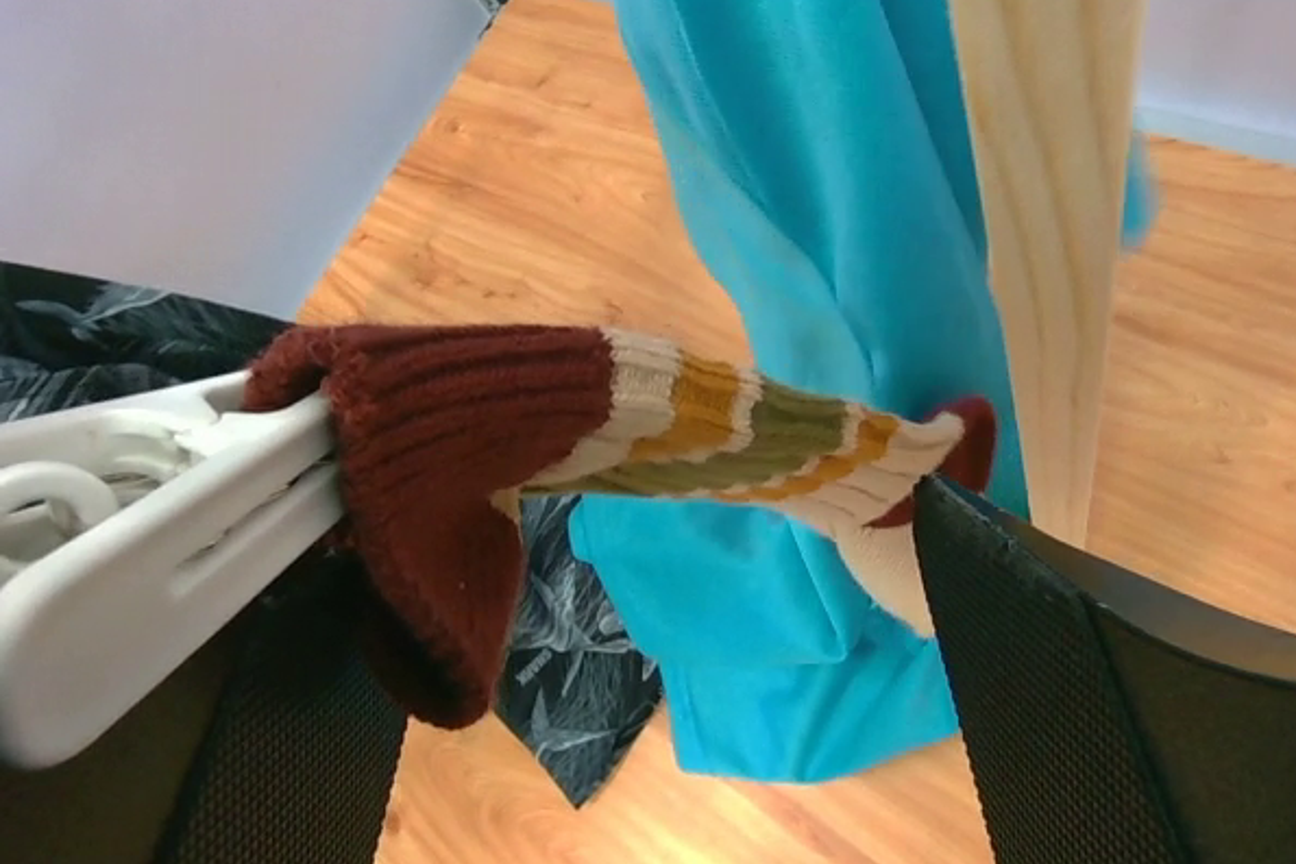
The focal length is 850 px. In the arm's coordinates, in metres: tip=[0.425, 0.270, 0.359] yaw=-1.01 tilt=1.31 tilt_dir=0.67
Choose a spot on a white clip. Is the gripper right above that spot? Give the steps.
White clip: at (153, 516)
Going straight down, the gripper lands at: (912, 663)
Offset right in the picture ≈ -0.003 m
Offset up in the picture ≈ -0.028 m (measured in the arm's xy plane; from this camera angle, the point appears above the landing spot)
Picture right, in the arm's axes = (cos(yaw), sin(yaw)) = (cos(-1.01), sin(-1.01)) = (0.532, -0.847)
Picture up, in the arm's axes = (-sin(yaw), cos(yaw)) = (0.847, 0.532)
Move = offset right * picture right + offset up * picture up = -0.003 * (0.532, -0.847) + (-0.028) * (0.847, 0.532) = (-0.025, -0.012) m
Target = tip + move = (0.425, 0.270) + (-0.025, -0.012) = (0.400, 0.258) m
Length of the move = sqrt((-0.025)^2 + (-0.012)^2) = 0.028 m
Lined up (within 0.02 m)? 0.028 >= 0.02, so no
